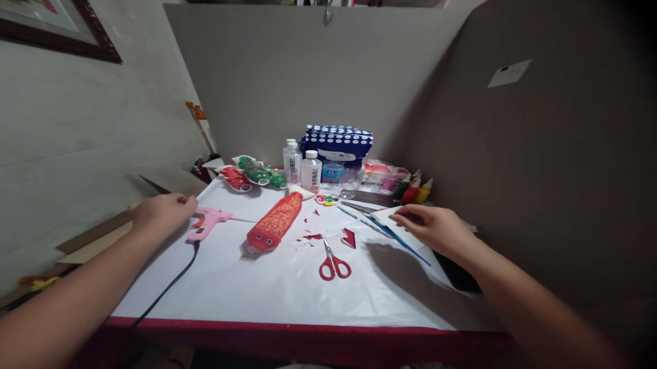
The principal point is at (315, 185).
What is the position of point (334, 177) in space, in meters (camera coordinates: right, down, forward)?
(0.065, -0.035, 0.536)

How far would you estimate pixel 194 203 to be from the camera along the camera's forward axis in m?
0.355

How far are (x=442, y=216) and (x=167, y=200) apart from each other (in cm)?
47.8

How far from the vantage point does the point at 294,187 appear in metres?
0.493

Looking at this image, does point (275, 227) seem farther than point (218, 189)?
No

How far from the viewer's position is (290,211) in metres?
0.371

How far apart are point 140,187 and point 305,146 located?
6.049 ft

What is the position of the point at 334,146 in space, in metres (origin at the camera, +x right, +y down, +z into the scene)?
(0.059, -0.162, 0.501)

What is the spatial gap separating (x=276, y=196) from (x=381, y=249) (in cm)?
35.2

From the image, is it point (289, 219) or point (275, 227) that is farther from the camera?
point (289, 219)

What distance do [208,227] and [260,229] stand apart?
0.511ft

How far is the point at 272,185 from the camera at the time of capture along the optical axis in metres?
0.548

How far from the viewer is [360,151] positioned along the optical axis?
1.653 ft

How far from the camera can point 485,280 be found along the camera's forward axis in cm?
18.9

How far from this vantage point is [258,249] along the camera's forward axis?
28.8 cm

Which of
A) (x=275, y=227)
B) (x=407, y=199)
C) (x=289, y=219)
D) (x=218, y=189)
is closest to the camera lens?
(x=275, y=227)

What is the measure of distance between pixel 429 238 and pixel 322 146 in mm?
409

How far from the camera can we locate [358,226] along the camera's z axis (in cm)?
40.0

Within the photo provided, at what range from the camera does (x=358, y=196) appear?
21.48 inches

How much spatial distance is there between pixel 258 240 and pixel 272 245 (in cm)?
3.2

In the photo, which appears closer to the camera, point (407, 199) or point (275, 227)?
point (275, 227)

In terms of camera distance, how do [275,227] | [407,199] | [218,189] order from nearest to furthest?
[275,227] → [407,199] → [218,189]

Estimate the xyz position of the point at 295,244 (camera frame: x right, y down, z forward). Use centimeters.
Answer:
(-4.2, 16.8, 34.3)
